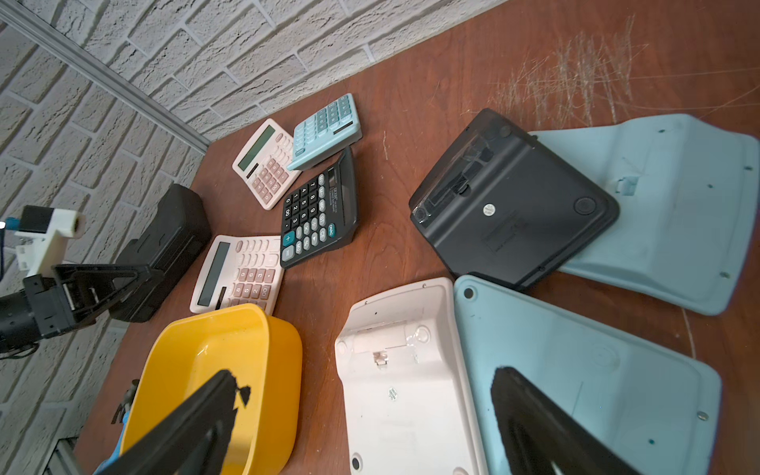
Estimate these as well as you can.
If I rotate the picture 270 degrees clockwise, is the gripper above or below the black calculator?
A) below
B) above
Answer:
B)
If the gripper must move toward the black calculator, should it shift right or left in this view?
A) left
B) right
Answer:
A)
